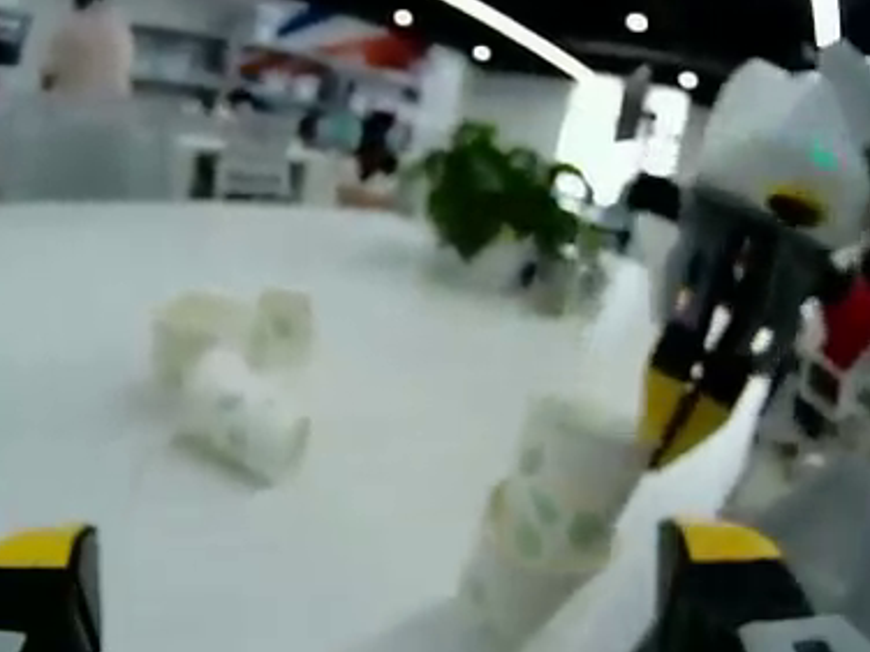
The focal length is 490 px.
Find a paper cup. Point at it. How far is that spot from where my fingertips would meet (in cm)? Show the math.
Where the fingertips would meet: pixel (356, 509), depth ≈ 12.4 cm
Paper cup: pixel (239, 419), depth ≈ 31.4 cm
Forward = object depth − fingertip depth = 31.4 − 12.4 = 19.0 cm
Right of the fingertips ≈ -8.1 cm
Down from the fingertips ≈ 1.6 cm
Straight-line distance = √(forward² + right² + down²) = √(19.0² + (-8.1)² + 1.6²) = 20.7 cm
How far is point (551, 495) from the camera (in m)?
0.195
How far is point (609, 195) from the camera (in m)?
5.234
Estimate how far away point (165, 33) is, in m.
4.162
